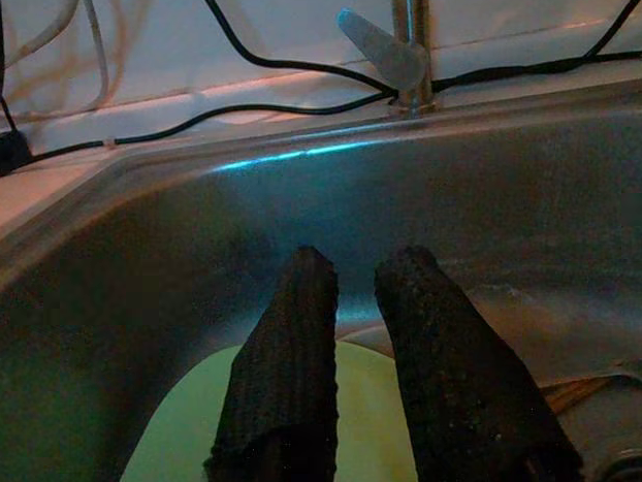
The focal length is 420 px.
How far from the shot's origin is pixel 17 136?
16.23 inches

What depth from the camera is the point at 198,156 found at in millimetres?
335

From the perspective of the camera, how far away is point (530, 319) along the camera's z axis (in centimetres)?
33.8

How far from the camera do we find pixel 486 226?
0.32 m

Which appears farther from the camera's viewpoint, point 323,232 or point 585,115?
point 323,232

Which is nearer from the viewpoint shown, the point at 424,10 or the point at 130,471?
the point at 130,471

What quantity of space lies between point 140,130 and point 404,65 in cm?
26.4

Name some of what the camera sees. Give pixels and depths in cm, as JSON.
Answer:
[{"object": "faucet", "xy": [407, 47], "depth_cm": 27.6}]

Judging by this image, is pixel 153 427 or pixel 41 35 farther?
pixel 41 35

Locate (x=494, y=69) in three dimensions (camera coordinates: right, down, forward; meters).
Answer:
(0.147, -0.145, 0.347)

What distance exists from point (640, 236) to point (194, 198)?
32.7 cm

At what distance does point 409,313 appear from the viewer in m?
0.08

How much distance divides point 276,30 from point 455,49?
15.4cm

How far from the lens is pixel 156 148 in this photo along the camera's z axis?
372 mm

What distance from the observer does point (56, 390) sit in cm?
23.2

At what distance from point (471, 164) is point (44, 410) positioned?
306 millimetres

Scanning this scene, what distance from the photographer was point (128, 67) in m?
0.38

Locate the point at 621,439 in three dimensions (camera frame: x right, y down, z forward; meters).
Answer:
(0.197, 0.130, 0.271)
